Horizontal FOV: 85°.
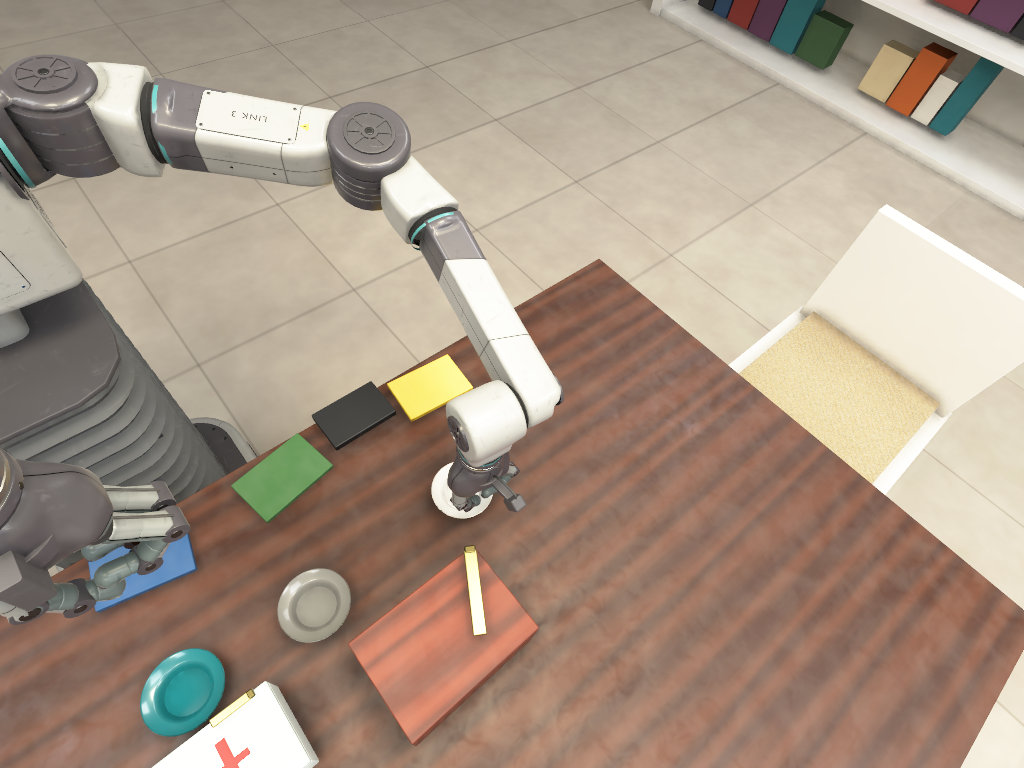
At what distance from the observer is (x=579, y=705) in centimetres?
77.0

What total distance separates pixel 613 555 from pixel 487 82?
2.928m

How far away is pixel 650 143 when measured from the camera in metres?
2.897

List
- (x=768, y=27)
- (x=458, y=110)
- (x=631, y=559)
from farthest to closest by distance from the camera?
(x=768, y=27), (x=458, y=110), (x=631, y=559)

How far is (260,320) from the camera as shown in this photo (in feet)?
6.659

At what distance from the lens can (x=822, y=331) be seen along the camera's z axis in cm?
152.2

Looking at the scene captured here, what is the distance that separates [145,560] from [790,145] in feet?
11.328

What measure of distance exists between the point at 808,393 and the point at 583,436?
2.386ft

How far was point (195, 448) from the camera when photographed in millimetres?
1097

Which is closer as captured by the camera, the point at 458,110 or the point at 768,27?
the point at 458,110

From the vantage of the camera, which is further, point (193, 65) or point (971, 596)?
point (193, 65)

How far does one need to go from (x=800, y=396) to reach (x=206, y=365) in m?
1.826

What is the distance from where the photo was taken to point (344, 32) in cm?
323.4

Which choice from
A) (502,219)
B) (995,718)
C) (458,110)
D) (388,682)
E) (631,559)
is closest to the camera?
(388,682)

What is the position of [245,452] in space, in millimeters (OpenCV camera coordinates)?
(-698, 179, 1470)

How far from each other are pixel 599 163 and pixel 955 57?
7.364 ft

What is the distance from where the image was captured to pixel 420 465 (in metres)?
0.947

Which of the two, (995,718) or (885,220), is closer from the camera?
(885,220)

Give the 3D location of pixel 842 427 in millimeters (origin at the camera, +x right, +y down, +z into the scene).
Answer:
(795, 105, 1350)

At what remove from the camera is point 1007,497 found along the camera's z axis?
1.910 metres

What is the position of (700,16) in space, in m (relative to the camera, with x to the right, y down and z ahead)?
(1.238, -2.413, 3.686)

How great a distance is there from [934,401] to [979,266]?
0.363m

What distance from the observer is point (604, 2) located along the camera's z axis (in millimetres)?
3783
